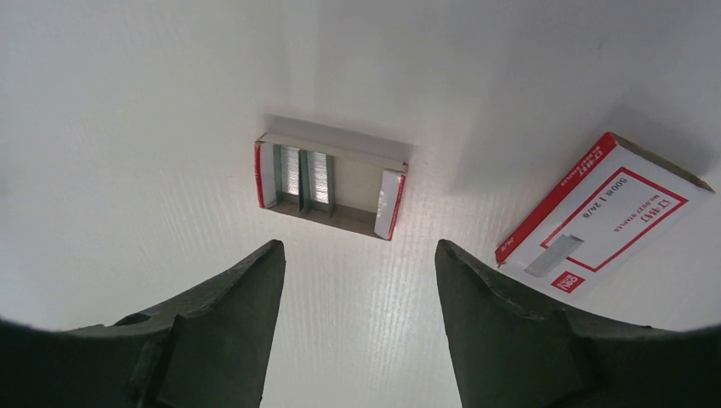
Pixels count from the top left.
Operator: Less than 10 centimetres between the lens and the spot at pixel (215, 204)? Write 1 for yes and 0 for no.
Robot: 0
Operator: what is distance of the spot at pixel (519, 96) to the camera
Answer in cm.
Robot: 13
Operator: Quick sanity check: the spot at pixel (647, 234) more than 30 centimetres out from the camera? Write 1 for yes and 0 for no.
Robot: 0
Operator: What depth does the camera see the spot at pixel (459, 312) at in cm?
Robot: 11
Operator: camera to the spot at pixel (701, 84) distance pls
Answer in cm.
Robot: 12
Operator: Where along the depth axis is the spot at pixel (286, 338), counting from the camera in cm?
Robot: 26
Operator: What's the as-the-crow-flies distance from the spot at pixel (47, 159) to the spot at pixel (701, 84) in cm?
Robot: 32
